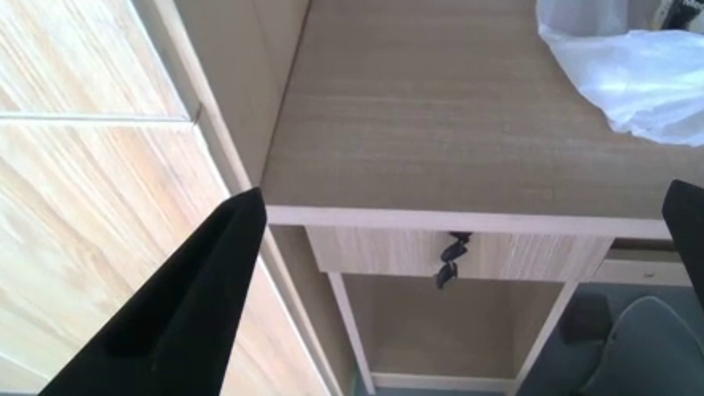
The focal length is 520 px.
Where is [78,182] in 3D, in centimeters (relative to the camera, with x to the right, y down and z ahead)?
(-20.7, -1.1, 42.6)

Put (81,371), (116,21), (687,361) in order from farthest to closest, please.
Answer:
(687,361), (116,21), (81,371)

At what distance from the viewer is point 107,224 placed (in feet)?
1.564

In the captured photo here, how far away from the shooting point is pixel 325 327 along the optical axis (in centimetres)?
75.1

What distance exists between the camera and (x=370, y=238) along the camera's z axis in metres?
0.501

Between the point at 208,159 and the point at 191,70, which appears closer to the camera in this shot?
the point at 191,70

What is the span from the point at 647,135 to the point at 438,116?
0.189 meters

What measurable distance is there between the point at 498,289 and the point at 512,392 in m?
0.206

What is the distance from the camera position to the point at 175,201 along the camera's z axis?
434mm

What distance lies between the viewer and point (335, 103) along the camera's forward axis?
52.0 centimetres

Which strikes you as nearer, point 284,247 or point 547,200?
point 547,200

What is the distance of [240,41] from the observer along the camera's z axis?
41.2 cm

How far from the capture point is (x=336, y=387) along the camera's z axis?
917 millimetres

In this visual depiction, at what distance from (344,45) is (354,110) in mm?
98

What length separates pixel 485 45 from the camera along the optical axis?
55.6cm

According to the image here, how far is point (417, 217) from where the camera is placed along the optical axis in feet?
1.443

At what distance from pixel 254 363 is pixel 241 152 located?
0.474 m

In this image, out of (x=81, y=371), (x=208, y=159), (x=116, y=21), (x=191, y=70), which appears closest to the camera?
(x=81, y=371)

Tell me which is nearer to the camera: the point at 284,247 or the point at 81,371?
the point at 81,371

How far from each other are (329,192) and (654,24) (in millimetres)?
395

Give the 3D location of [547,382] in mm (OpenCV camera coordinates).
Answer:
(408, 384, 1020)

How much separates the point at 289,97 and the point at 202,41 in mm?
189

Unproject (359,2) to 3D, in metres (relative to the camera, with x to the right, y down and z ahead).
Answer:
(0.011, -0.226, 0.617)
